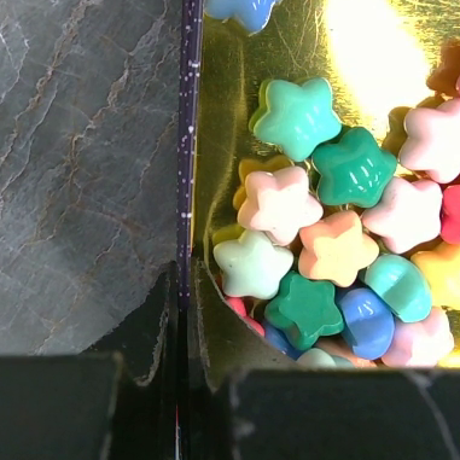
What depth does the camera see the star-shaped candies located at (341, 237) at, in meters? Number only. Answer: 0.14
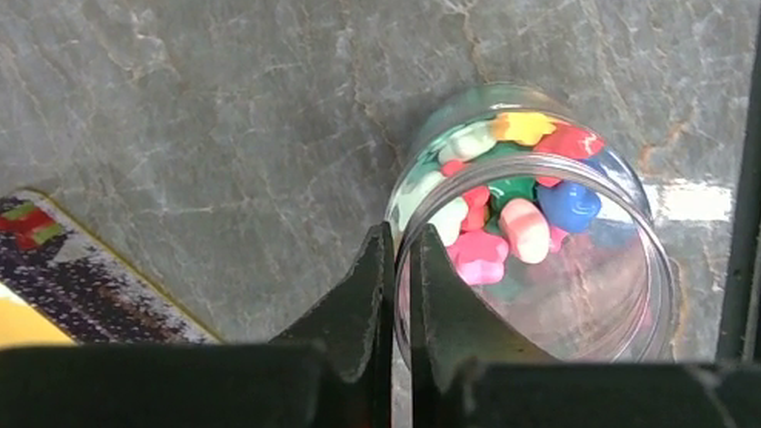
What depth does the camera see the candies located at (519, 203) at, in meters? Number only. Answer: 0.20
